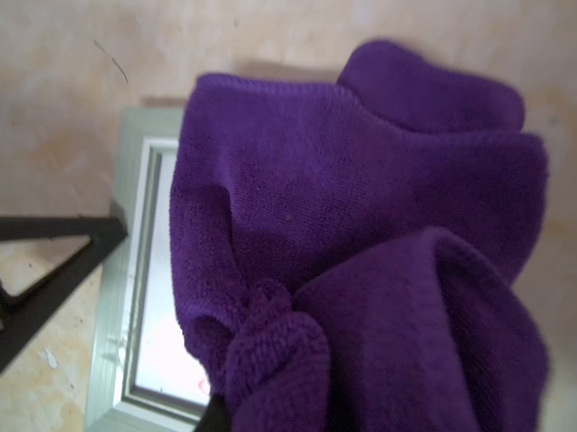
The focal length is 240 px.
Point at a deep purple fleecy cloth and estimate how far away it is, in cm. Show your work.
Position in the image: (358, 195)
Opposite edges: (170, 236), (537, 236)
Size in pixels = 537 − 170 = 367 px
True size ≈ 15.7 cm
Distance from the camera = focal length × true size / size in pixels = 240 × 15.7 / 367 = 10.3 cm
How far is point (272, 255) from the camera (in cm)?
11.1
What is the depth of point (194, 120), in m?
0.12
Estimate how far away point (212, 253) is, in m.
0.10
